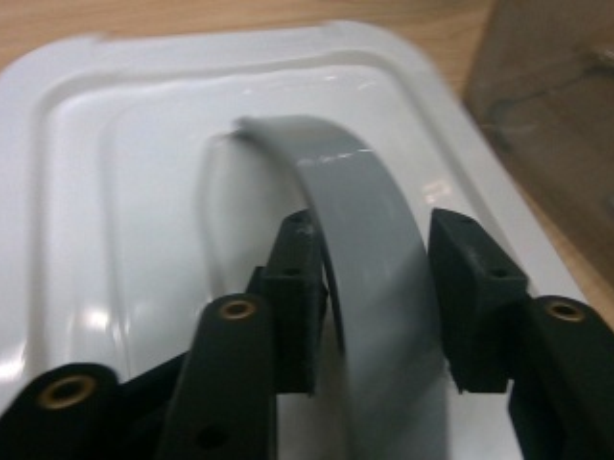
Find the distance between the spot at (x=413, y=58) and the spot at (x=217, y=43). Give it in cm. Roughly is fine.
Around 9 centimetres.
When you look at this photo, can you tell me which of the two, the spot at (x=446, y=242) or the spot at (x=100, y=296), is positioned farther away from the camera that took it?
The spot at (x=100, y=296).
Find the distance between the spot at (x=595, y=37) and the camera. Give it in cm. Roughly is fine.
Around 23 centimetres.
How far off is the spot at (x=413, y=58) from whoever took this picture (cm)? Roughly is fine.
Around 20 centimetres.
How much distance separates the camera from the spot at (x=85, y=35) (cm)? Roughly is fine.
Around 19 centimetres.
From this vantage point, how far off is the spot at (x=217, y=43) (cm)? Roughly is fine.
Around 19 centimetres.
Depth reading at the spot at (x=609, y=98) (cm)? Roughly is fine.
Around 20 centimetres.
